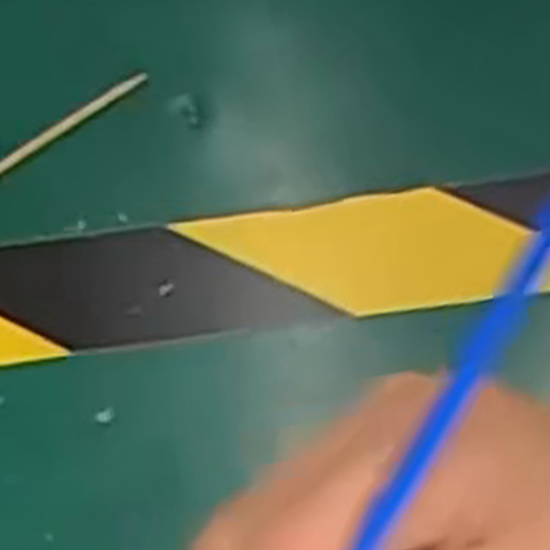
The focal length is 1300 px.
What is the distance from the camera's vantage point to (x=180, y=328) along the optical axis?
0.360m

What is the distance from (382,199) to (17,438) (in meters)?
0.121

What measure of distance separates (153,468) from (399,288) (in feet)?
0.340

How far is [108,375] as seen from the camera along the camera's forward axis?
0.352 metres

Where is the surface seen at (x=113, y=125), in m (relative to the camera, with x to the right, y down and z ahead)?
(-0.048, -0.045, 0.396)

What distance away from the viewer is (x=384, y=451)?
21.6cm

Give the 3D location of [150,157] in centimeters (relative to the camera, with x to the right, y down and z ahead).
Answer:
(-3.7, -3.5, 39.1)

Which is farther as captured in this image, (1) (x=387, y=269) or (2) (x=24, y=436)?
(1) (x=387, y=269)

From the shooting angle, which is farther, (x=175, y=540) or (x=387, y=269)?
(x=387, y=269)

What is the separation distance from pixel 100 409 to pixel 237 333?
0.138ft

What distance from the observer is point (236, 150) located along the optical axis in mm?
403

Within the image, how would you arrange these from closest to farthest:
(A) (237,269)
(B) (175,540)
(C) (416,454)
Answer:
1. (C) (416,454)
2. (B) (175,540)
3. (A) (237,269)

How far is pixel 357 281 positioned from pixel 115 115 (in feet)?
0.291

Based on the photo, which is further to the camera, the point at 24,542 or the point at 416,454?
the point at 24,542

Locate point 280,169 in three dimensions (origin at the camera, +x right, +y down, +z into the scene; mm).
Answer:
(2, -33, 410)

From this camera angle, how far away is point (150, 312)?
36.4 cm

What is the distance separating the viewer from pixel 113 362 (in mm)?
354

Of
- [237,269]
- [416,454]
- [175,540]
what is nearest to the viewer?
[416,454]

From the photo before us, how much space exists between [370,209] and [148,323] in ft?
0.237

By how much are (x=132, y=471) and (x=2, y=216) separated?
0.089 meters

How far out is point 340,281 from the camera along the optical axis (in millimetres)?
396

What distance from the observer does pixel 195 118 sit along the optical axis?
1.313ft

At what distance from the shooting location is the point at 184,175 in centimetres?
39.1
